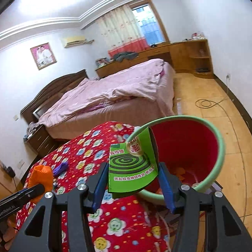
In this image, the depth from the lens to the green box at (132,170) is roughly 0.11 m.
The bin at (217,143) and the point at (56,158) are 0.58 m apart.
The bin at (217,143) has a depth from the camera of 0.19 m.
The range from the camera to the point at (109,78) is 2.11 m.
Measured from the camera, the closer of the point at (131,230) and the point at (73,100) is the point at (131,230).
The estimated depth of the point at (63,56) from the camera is 2.39 m.
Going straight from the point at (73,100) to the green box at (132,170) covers 2.02 m.
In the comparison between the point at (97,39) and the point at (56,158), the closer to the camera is the point at (56,158).
